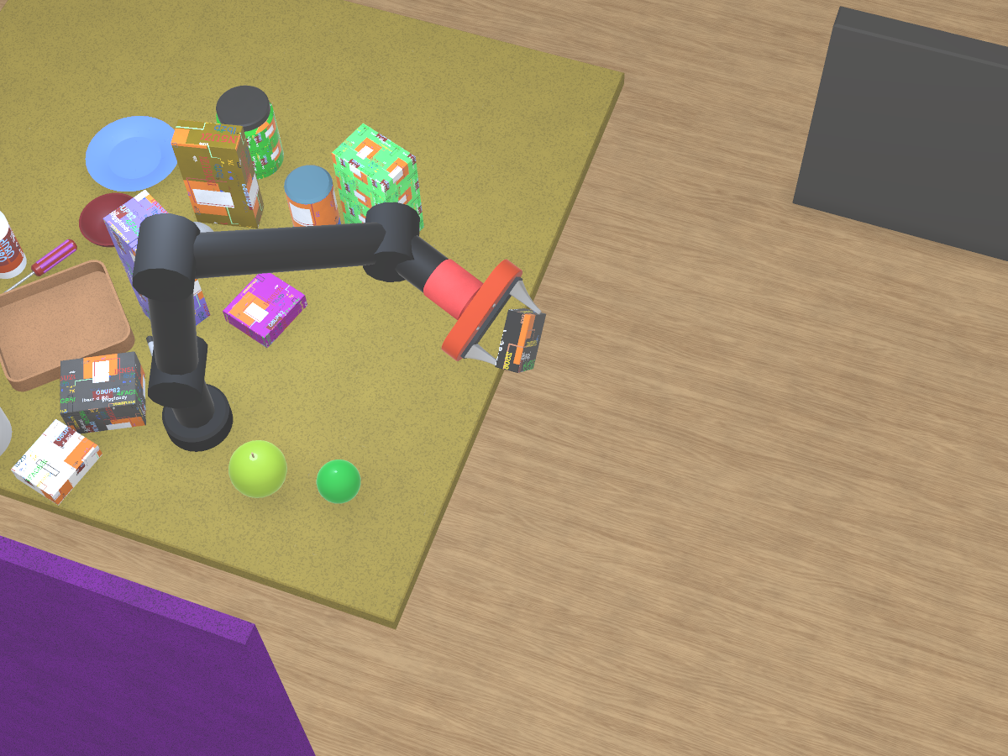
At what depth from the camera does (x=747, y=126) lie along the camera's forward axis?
10.757 ft

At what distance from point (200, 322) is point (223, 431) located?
19.1 cm

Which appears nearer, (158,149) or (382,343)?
(382,343)

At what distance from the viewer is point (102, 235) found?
2203 mm

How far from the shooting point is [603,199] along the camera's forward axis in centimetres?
319.3

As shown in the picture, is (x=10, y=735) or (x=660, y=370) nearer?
(x=10, y=735)

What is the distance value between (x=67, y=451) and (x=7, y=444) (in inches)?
3.79

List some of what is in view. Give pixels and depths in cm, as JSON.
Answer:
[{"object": "tray", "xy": [60, 323], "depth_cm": 213.1}, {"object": "screwdriver", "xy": [50, 259], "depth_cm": 216.6}]

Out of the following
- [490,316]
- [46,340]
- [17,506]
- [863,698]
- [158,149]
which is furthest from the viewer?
[17,506]

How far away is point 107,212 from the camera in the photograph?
7.277ft

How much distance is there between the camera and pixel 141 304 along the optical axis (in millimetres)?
2112

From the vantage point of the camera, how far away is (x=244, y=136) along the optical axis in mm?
2080

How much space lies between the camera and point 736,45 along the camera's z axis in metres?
3.39

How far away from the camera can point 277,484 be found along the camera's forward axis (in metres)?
1.96

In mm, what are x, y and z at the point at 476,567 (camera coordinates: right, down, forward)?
(-49, 343, 2792)

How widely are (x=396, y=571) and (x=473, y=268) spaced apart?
46.6 cm

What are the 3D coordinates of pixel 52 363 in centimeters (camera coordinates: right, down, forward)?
(-61.6, -2.0, 210.0)

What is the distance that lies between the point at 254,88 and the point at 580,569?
3.568 feet
